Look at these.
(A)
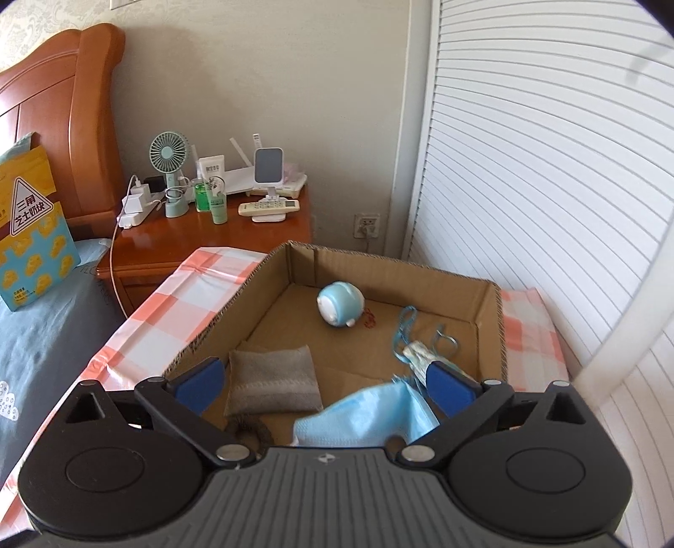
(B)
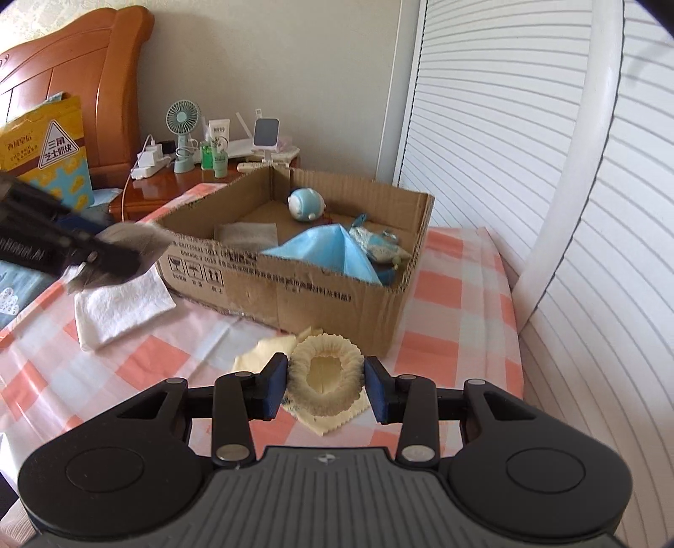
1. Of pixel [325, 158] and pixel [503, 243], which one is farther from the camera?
pixel [325, 158]
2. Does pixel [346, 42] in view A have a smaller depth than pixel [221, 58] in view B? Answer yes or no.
yes
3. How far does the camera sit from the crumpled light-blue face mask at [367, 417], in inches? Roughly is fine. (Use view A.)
8
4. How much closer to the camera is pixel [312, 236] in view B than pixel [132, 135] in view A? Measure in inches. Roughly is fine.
16
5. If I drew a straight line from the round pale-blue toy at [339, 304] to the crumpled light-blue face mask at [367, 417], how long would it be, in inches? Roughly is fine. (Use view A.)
5
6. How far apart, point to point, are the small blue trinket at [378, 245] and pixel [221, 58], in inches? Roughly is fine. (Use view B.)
35
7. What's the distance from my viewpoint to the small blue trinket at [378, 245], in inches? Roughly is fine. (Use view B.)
13
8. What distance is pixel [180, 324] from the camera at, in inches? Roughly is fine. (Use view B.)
11
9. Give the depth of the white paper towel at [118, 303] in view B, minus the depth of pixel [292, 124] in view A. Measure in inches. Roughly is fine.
-20
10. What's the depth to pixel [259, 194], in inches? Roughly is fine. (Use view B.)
18
